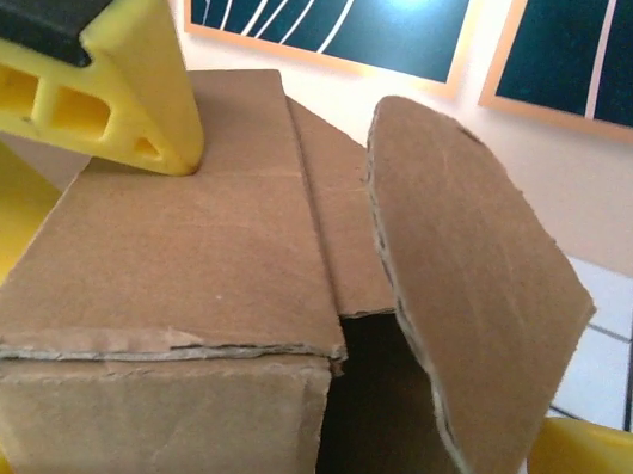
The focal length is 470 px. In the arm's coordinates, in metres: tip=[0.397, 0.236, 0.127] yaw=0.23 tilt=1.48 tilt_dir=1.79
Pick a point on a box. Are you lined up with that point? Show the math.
Box: pixel (166, 381)
Going straight down, the gripper lands at: (292, 446)
Offset right in the image ≈ -0.021 m
Offset up in the image ≈ -0.019 m, after correcting for the viewing angle (in raw pixels, the point is above the landing spot)
Image right, in the arm's axes = (cos(yaw), sin(yaw)) = (cos(0.23), sin(0.23)) = (0.974, 0.228)
Image up, in the arm's axes = (-sin(yaw), cos(yaw)) = (-0.228, 0.974)
Move = offset right × image right + offset up × image up = -0.021 × (0.974, 0.228) + (-0.019) × (-0.228, 0.974) = (-0.016, -0.023) m
Target = tip + move = (0.397, 0.236) + (-0.016, -0.023) = (0.381, 0.213) m
Length of the move = √((-0.016)² + (-0.023)²) = 0.028 m
Lined up (within 0.02 m)? 0.028 ≥ 0.02, so no
